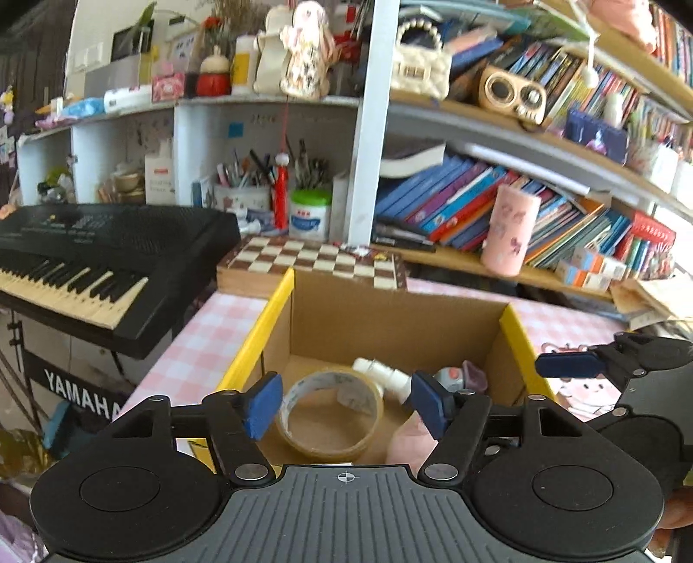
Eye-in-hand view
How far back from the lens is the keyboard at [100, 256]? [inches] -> 18.3 in.
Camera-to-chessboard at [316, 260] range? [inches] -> 19.8 in.
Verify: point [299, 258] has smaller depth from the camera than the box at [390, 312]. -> No.
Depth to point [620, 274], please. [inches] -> 22.0 in.
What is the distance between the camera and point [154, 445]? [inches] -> 2.4 in.
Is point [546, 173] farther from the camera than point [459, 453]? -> Yes.
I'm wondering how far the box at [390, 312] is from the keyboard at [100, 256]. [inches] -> 20.8 in.
